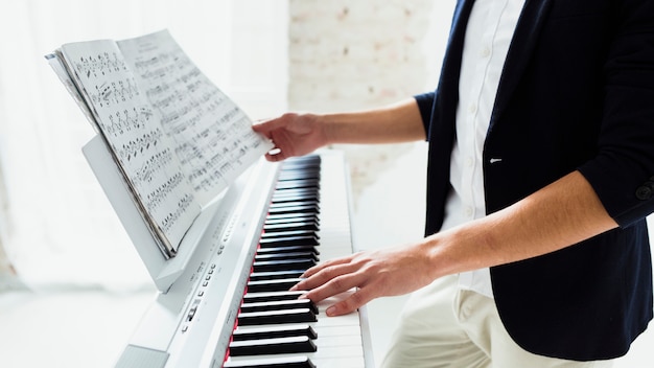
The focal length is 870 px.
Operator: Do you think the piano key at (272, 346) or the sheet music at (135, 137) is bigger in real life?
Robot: The sheet music.
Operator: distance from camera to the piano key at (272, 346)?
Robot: 97.7cm.
